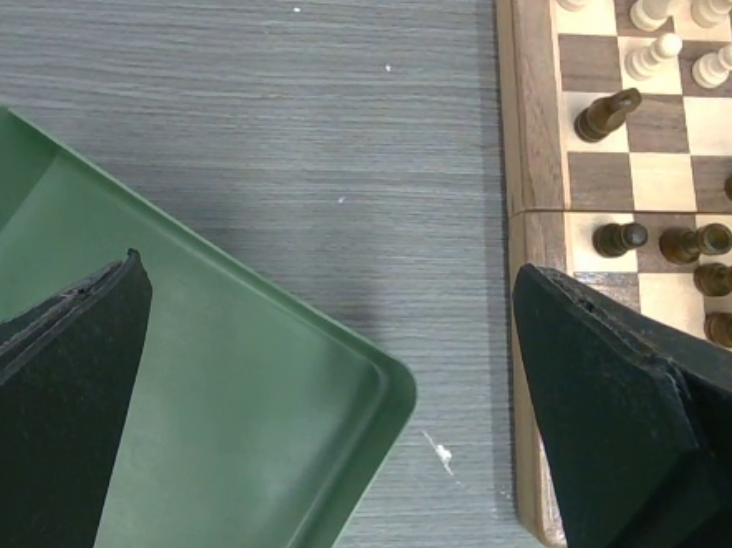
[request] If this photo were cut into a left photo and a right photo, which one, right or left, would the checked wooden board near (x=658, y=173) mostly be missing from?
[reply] left
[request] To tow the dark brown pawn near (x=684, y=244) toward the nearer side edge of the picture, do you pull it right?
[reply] yes
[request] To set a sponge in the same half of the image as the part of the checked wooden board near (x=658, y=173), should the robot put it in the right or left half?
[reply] right
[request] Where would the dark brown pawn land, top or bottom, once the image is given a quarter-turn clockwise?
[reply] bottom
